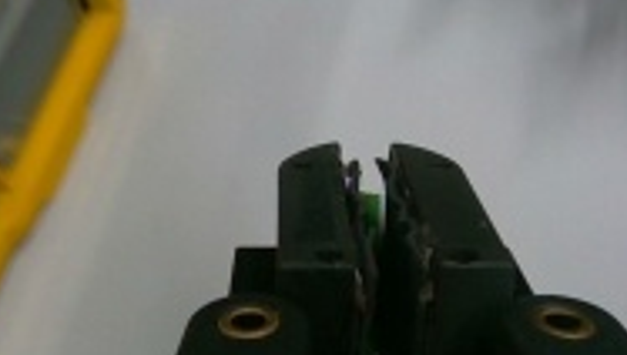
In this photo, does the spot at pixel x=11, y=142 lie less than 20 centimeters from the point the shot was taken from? nope
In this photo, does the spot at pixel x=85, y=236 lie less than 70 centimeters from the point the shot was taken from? yep
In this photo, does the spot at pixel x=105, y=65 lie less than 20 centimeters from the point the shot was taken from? nope
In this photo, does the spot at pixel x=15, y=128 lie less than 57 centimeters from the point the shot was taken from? yep
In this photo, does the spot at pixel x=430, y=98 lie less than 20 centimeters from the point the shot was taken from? nope
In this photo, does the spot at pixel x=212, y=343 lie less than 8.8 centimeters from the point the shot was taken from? yep
